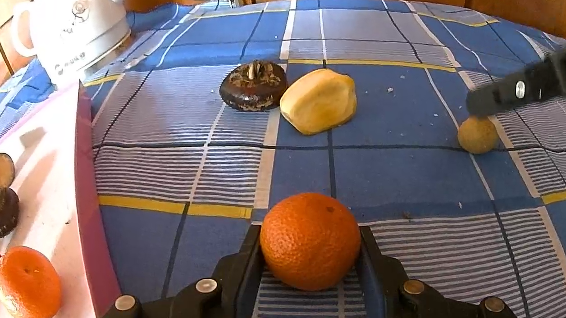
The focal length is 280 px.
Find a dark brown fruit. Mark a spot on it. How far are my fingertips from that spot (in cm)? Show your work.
Where the fingertips would meet: pixel (308, 233), depth ~ 13.1 cm
Dark brown fruit: pixel (254, 86), depth ~ 17.8 cm
Ahead = object depth - fingertip depth = 17.8 - 13.1 = 4.7 cm
Right of the fingertips ~ -3.6 cm
Down from the fingertips ~ -8.5 cm
Straight-line distance = sqrt(ahead**2 + right**2 + down**2) = sqrt(4.7**2 + (-3.6)**2 + (-8.5)**2) = 10.4 cm
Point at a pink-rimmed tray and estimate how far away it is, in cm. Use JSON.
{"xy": [85, 162], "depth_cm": 13.7}
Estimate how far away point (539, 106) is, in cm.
20.0
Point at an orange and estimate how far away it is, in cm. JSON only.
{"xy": [311, 241], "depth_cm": 9.0}
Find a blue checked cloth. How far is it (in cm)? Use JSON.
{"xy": [401, 126], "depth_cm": 17.9}
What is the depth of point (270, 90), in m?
0.181
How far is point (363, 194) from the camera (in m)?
0.143
